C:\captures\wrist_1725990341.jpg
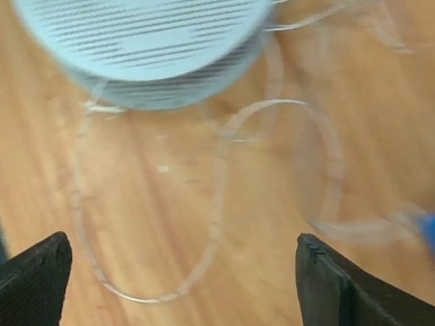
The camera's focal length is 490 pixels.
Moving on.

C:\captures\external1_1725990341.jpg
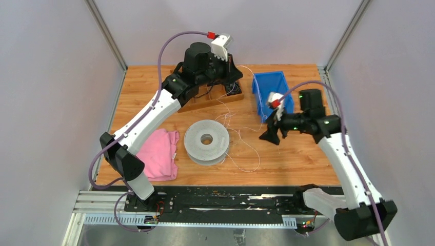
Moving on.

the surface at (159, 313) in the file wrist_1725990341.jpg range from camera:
363 millimeters
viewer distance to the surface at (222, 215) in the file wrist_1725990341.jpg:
378 millimeters
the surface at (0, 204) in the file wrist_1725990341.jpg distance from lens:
382 millimeters
